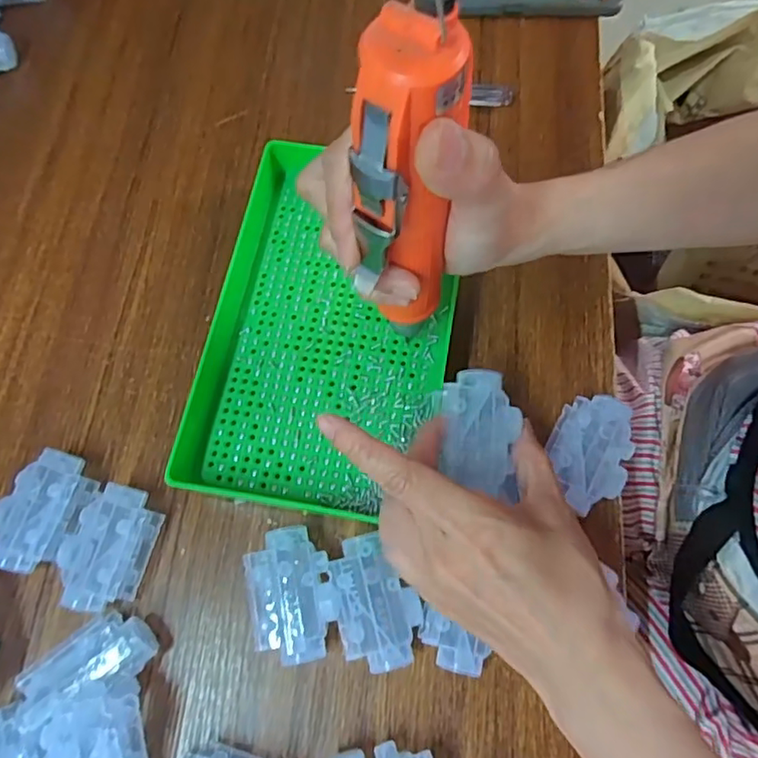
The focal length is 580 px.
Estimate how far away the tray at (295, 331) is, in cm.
37.6
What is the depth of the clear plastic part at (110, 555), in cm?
33.7
